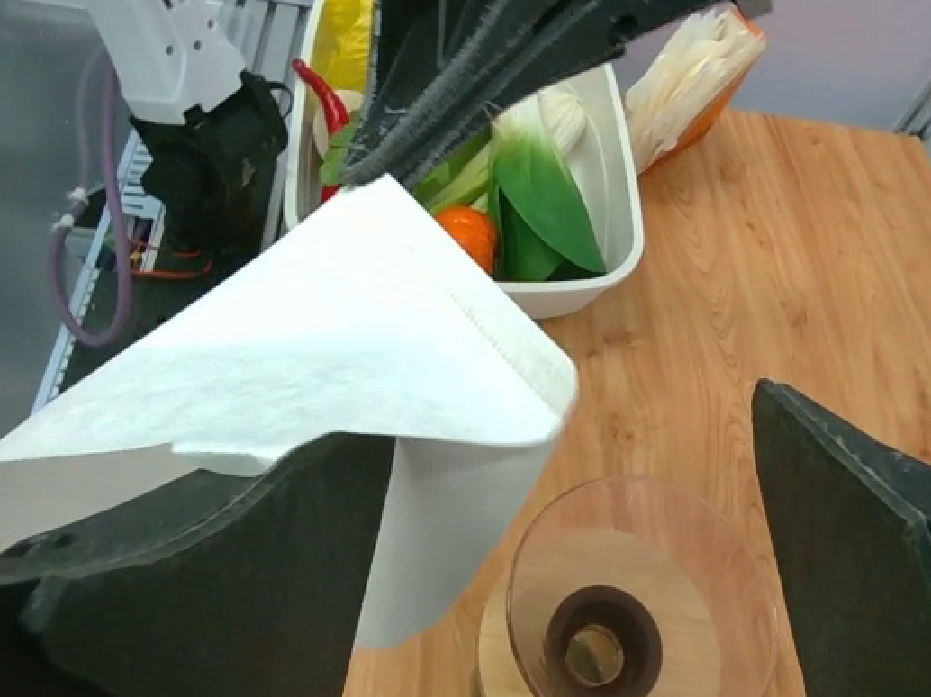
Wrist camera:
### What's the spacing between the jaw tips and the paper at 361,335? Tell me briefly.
About 0.038 m straight-line.

